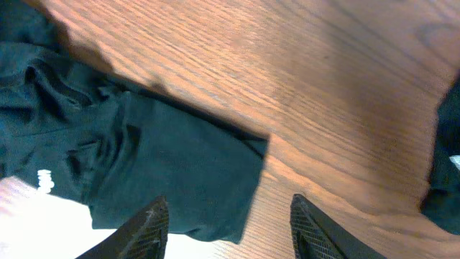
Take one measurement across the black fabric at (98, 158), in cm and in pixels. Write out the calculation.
True span ≈ 15.6 cm
Edges: (75, 200), (139, 87)
Span in pixels = √((139 − 75)² + (200 − 87)²) = 130 px
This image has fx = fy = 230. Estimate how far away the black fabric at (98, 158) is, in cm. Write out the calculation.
Distance from the camera = focal length × true span / span in pixels = 230 × 15.6 / 130 = 27.6 cm
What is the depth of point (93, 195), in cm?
27.8
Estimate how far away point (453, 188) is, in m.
0.273
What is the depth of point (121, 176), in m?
0.281
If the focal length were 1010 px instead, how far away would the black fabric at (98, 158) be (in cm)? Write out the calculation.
Distance from the camera = focal length × true span / span in pixels = 1010 × 15.6 / 130 = 121.2 cm
